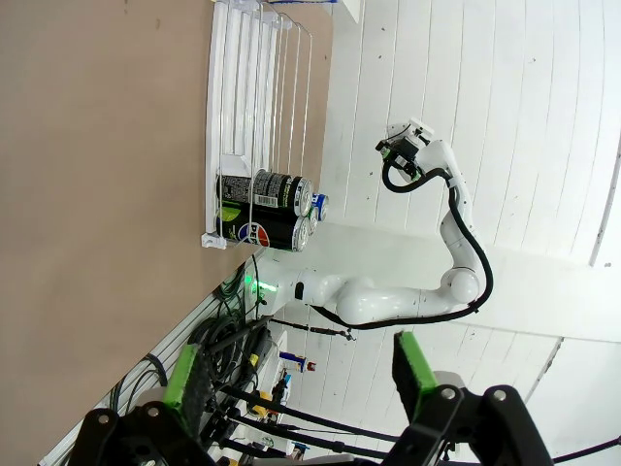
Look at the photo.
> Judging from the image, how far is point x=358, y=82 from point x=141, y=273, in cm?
184.6 cm.
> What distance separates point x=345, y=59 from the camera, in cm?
187.0 cm.
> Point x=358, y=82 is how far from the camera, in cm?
189.7 cm.
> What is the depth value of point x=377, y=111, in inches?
75.9 in.
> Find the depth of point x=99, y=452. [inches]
2.9 in.
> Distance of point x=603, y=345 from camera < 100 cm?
No.
